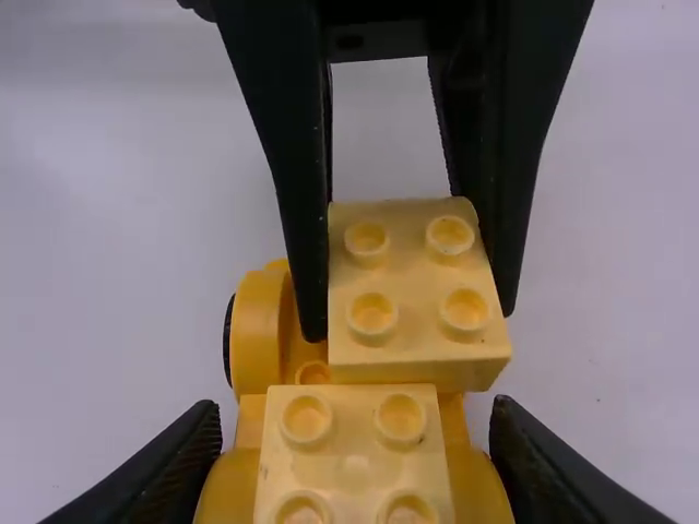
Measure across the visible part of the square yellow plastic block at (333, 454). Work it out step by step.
Actual size ≈ 3.1 cm
Edge pixels: (261, 454), (445, 454)
Size in pixels = 445 - 261 = 184 px
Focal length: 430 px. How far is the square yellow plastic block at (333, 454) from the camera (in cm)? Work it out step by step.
Distance from the camera = focal length · actual size / size in pixels = 430 · 3.1 / 184 = 7.2 cm
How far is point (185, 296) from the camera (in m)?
0.139
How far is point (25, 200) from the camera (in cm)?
16.9
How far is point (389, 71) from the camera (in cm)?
23.6
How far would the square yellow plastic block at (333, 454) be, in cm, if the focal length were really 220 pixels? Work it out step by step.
Distance from the camera = focal length · actual size / size in pixels = 220 · 3.1 / 184 = 3.7 cm
